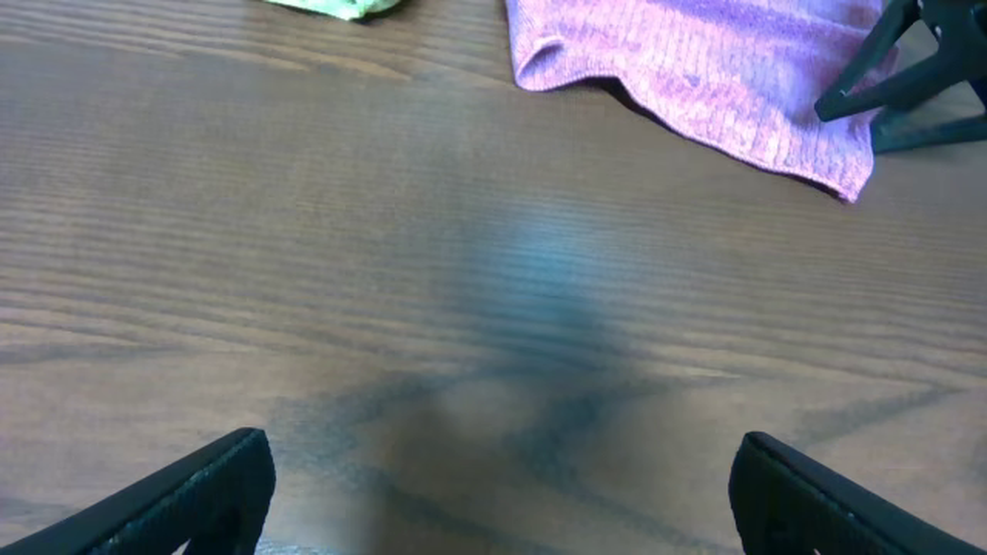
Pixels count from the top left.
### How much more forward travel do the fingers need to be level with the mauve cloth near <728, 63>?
29.3 cm

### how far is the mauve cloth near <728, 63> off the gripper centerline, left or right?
right 15.6 cm

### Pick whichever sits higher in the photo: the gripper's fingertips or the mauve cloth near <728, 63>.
the mauve cloth near <728, 63>

